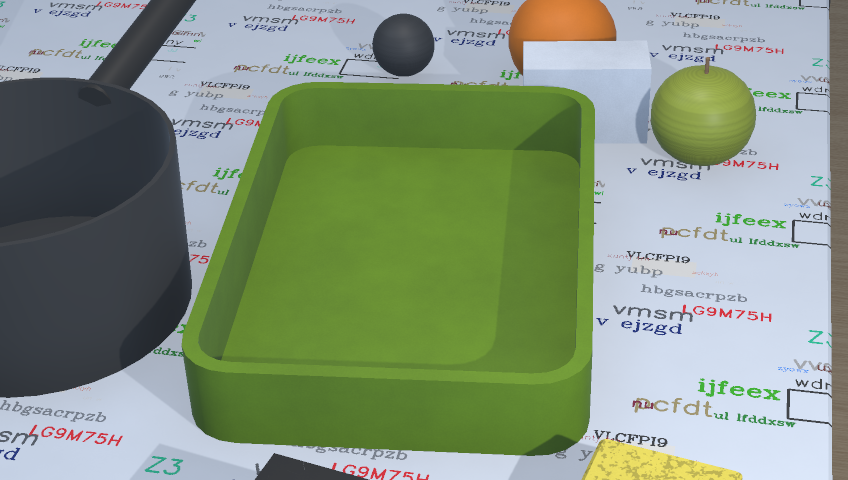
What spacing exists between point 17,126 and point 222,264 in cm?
17.1

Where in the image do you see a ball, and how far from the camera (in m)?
(403, 45), 1.019 m

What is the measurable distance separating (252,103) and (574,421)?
39.4cm

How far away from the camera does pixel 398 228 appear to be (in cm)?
88.9

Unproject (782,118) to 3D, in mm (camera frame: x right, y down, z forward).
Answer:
(233, -79, 986)

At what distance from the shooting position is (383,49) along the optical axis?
1.025 metres

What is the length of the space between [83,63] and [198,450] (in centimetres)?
42.9

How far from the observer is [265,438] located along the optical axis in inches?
29.16

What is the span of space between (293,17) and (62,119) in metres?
0.296

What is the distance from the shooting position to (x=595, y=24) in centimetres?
98.5

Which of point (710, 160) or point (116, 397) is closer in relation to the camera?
point (116, 397)

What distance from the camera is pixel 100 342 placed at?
2.546 ft

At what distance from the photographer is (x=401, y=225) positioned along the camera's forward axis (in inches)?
35.10

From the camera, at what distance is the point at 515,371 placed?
77.8 cm

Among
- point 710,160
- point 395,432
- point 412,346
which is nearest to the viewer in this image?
point 395,432

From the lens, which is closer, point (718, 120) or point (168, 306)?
point (168, 306)

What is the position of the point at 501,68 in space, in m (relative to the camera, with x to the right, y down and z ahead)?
(0.054, -0.119, 1.054)

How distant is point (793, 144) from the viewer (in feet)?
3.145
